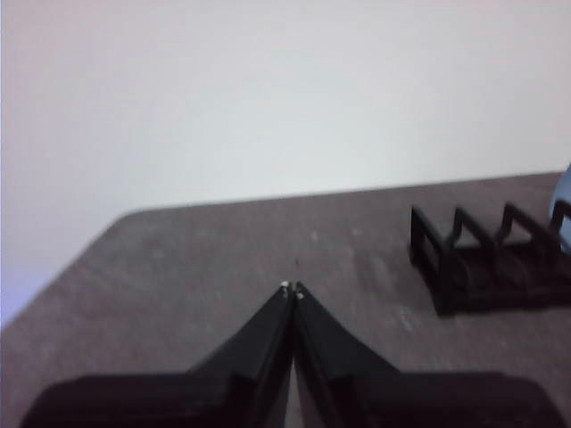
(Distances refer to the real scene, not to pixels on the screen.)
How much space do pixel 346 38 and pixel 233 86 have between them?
219 mm

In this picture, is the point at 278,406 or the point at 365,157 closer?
the point at 278,406

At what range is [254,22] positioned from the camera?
0.70 m

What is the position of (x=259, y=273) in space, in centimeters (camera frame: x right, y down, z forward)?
(-4.4, 7.8, 53.6)

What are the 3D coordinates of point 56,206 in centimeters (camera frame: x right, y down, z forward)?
(-46.2, -1.6, 79.9)

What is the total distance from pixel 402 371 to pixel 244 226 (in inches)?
15.60

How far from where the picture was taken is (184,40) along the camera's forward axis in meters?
0.71

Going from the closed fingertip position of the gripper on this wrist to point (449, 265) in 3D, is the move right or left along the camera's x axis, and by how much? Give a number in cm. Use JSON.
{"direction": "right", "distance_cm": 15.6}

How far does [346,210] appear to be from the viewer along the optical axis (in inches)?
28.04

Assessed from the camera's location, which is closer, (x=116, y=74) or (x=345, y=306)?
(x=345, y=306)

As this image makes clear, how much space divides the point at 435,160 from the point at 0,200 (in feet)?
2.81

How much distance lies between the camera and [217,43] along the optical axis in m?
0.71

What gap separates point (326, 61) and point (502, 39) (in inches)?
12.58

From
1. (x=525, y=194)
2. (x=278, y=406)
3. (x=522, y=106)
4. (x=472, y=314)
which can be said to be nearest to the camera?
(x=278, y=406)

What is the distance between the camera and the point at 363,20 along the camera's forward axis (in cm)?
71.2

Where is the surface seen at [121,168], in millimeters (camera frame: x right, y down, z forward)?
(-327, -89, 781)

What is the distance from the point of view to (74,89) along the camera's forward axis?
72.8 centimetres

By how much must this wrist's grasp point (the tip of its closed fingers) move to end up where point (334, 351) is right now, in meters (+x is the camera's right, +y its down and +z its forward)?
(0.009, 0.003, -0.046)

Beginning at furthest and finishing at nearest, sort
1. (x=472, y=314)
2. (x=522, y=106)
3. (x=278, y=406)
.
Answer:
(x=522, y=106), (x=472, y=314), (x=278, y=406)

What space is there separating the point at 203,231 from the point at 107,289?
19.1 centimetres

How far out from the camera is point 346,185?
2.679 feet

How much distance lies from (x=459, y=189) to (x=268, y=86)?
1.324 ft

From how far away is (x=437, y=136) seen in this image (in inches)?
31.25

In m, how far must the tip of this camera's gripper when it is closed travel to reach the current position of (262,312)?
0.03

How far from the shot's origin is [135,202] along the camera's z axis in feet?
2.65

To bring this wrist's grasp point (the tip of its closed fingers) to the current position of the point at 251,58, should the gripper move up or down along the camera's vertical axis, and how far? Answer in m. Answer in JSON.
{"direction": "up", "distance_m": 0.306}

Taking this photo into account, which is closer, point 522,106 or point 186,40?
point 186,40
